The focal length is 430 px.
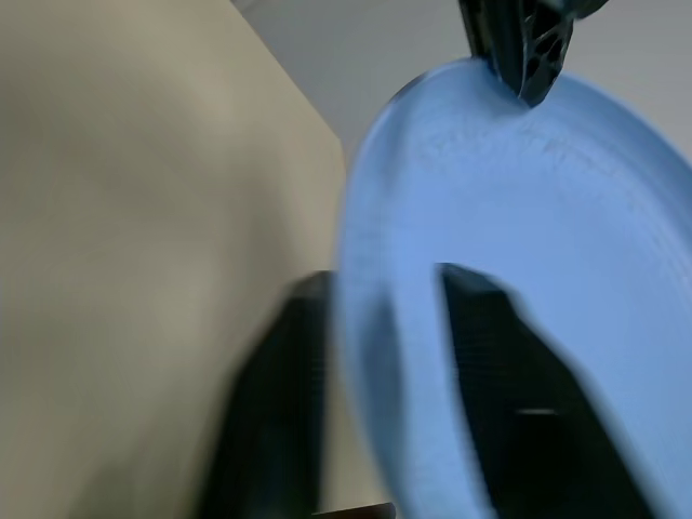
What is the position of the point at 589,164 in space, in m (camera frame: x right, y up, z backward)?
(0.100, 0.038, -0.169)

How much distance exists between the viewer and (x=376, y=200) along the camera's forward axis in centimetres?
11.1

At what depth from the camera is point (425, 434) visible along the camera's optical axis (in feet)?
0.300

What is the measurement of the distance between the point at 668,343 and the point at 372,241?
13.2 centimetres

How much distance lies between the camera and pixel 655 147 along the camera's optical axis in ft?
0.557

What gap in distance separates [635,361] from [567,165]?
3.00 inches

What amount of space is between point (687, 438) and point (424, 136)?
133 millimetres

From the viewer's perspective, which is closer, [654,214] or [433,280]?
[433,280]

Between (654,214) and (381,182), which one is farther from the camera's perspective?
(654,214)

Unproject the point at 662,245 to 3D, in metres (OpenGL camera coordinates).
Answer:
(0.133, 0.005, -0.173)

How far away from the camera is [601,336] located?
15.0 cm

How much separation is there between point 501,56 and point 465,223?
0.057 m

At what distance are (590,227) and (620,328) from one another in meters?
0.039

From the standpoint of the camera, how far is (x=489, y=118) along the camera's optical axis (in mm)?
151

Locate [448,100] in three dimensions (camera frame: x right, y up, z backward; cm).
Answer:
(3.5, 5.2, -14.0)

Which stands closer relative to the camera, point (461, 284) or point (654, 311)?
point (461, 284)

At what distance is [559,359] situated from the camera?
0.232 ft

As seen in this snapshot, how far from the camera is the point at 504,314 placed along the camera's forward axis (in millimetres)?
77

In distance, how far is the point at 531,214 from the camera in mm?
154

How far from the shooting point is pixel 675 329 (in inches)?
6.34

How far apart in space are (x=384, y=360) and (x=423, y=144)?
0.073 m
